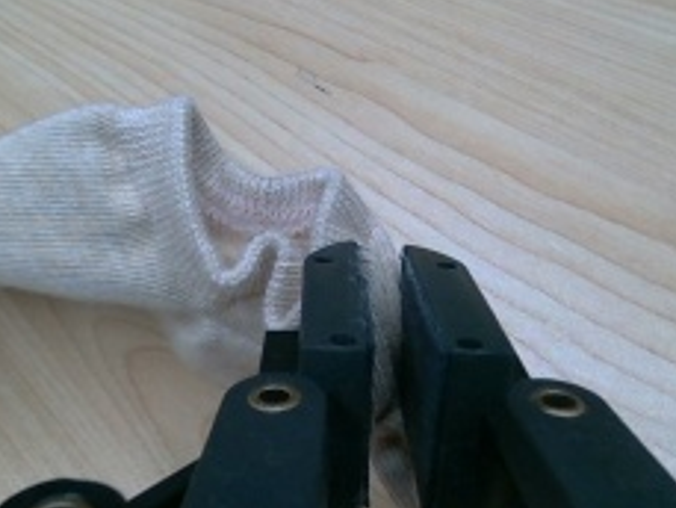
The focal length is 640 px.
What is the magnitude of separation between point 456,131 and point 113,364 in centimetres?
12.4

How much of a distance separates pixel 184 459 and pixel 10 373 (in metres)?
0.056

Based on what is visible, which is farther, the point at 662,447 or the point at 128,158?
the point at 662,447

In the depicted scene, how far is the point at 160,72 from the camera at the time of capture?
238mm

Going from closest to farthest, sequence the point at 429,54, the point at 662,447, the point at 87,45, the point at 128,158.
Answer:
the point at 128,158 < the point at 662,447 < the point at 429,54 < the point at 87,45

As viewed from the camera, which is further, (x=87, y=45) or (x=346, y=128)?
(x=87, y=45)

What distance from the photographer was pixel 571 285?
16.8cm

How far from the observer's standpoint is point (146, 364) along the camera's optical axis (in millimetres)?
163

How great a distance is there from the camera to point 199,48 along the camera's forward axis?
244mm

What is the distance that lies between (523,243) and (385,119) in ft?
0.213

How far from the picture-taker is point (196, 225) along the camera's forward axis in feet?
0.313

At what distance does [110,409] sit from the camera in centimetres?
15.7

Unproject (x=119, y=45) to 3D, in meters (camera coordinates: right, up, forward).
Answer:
(-0.085, 0.081, 0.251)

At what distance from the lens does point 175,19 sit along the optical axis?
0.259 m

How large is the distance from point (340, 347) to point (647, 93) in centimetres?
18.2

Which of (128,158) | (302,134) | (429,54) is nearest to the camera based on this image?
(128,158)

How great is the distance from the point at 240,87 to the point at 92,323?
0.332 feet

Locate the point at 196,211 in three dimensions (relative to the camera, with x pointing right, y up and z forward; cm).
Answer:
(-2.1, 0.6, 9.6)

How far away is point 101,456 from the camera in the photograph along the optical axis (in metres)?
0.149

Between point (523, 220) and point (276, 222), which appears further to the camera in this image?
point (523, 220)

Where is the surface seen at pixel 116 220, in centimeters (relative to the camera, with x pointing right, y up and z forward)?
(-3.3, 0.5, 9.6)

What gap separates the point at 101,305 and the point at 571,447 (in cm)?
14.3

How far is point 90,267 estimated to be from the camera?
0.098 m
